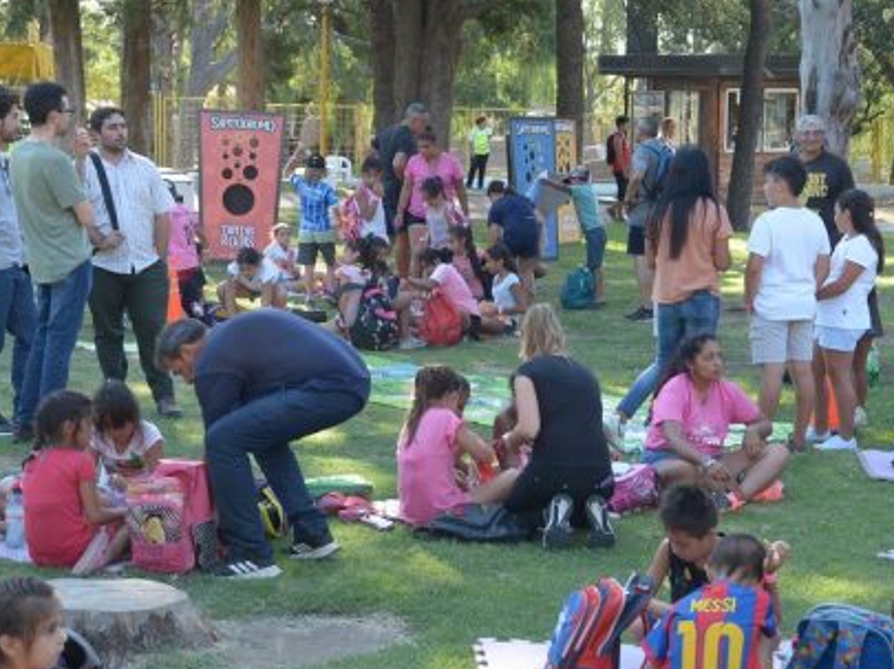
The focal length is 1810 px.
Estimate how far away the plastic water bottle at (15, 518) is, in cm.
791.8
